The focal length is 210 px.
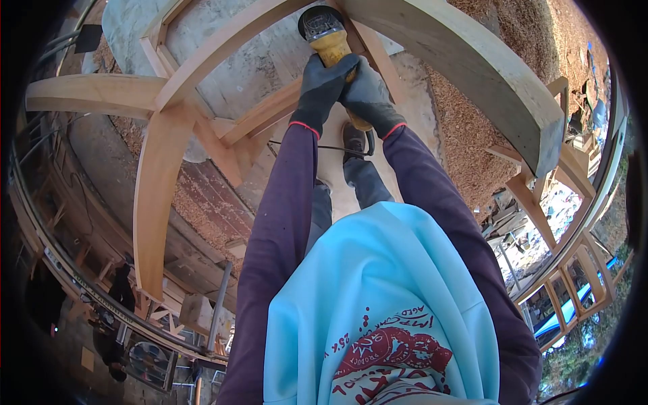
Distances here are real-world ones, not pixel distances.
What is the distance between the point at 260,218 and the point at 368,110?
233 mm

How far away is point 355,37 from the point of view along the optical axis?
33.2 cm

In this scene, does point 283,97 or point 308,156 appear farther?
point 283,97

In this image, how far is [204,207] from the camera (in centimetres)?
113.0

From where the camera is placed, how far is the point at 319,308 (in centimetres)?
16.7

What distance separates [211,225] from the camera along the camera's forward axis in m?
1.235

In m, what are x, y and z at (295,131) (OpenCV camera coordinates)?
(-0.043, -0.097, 0.284)

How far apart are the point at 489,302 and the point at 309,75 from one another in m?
0.413

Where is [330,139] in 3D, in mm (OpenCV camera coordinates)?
(25, -276, 935)

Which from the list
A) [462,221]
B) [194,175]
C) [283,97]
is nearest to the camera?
[462,221]

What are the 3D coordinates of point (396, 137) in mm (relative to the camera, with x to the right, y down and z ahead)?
(110, -96, 299)

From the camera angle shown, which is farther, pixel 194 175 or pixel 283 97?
pixel 194 175

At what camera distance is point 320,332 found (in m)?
0.152

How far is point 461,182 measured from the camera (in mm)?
1138

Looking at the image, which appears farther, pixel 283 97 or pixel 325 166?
pixel 325 166

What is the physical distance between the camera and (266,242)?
25.1cm

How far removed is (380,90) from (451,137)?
0.892 meters

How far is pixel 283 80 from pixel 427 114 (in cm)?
72.0

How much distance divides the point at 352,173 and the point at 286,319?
2.356 feet

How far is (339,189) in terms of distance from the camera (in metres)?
1.100

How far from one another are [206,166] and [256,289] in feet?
3.081

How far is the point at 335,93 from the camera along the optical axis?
0.291 metres

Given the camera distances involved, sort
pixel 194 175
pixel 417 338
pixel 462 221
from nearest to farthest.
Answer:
pixel 417 338
pixel 462 221
pixel 194 175
